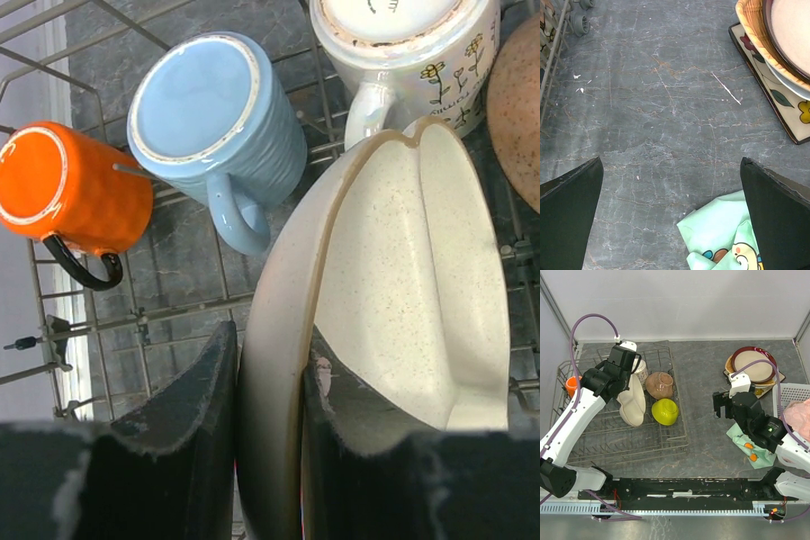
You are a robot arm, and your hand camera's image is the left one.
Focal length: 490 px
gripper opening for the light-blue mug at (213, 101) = 12 centimetres.
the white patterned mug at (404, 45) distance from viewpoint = 21 centimetres.
